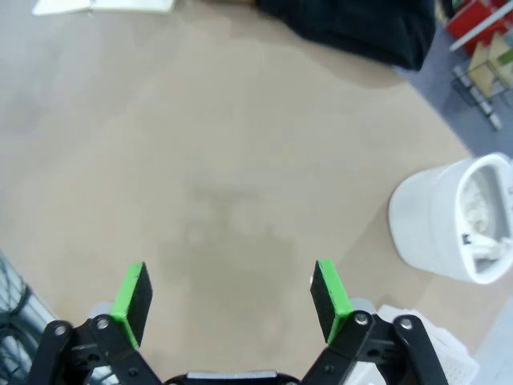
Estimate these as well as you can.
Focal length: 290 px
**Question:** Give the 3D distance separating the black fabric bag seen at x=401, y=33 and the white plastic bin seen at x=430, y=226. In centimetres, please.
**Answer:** 24.8

